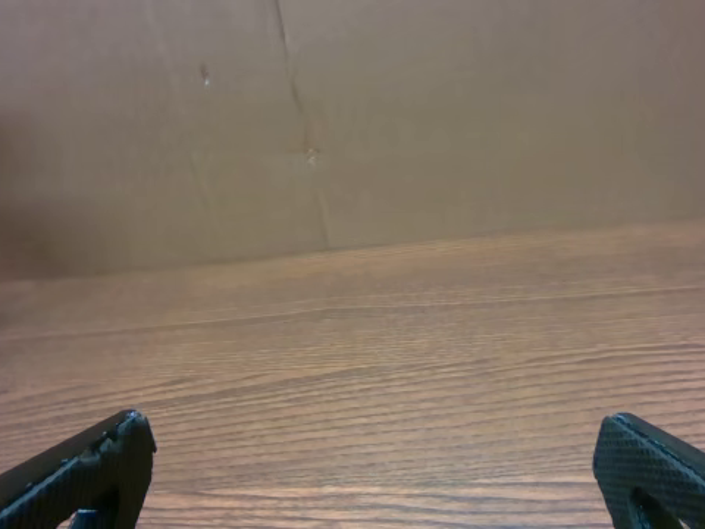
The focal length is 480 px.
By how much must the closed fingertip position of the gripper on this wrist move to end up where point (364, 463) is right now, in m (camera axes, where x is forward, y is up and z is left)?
(0.226, -0.099, -0.005)

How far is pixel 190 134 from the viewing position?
0.59 m

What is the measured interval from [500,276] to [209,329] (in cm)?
31.8

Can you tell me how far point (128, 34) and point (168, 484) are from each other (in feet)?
1.55

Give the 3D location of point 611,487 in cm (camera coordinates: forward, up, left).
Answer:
(8.7, -4.2, -4.9)

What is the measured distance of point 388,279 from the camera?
549mm

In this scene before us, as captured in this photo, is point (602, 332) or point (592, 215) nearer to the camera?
point (602, 332)

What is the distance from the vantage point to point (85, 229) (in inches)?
26.21

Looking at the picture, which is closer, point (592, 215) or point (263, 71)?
point (263, 71)

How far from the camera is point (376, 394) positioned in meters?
0.38

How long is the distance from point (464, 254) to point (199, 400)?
0.34 m

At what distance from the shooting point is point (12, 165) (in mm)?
627

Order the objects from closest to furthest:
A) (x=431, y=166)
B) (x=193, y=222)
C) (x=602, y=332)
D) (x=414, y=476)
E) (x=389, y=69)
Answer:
(x=414, y=476), (x=602, y=332), (x=389, y=69), (x=431, y=166), (x=193, y=222)

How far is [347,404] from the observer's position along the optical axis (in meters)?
0.38

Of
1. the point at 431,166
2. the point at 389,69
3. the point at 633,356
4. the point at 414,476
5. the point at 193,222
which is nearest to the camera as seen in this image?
the point at 414,476

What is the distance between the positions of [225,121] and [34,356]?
332mm

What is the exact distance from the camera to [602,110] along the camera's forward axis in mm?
529

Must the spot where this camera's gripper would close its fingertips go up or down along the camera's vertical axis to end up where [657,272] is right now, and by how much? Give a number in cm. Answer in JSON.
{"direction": "up", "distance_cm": 2.6}

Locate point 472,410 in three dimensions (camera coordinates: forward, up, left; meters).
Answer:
(0.348, -0.108, -0.089)

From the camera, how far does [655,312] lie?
41.5 cm

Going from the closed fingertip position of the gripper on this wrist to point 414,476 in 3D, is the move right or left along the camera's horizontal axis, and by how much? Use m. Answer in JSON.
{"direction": "right", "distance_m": 0.036}

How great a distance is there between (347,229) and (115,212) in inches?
12.27

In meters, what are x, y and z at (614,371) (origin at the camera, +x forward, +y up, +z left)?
(0.360, -0.083, -0.204)

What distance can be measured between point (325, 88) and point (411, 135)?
0.11 meters

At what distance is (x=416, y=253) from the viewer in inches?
23.70

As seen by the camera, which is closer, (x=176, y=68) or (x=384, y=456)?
(x=384, y=456)

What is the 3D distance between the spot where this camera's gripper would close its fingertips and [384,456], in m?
0.25
